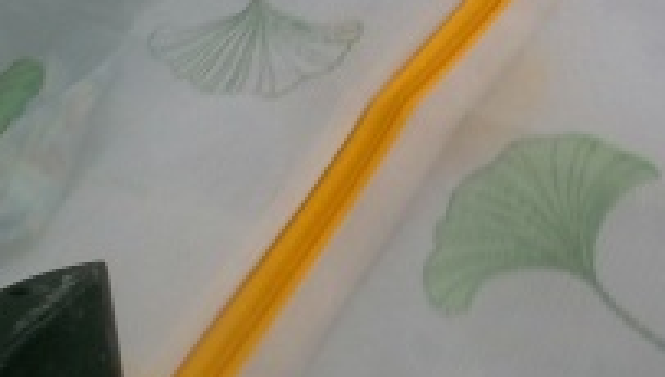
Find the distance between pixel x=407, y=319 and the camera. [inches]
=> 5.3 inches
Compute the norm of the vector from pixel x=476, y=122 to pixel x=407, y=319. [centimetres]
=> 5.3 centimetres
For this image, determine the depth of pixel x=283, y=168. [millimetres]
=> 169 millimetres
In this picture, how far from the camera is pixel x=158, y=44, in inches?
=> 8.6 inches
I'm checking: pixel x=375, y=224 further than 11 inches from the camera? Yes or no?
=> no
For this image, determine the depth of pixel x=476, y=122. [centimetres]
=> 16.4 centimetres
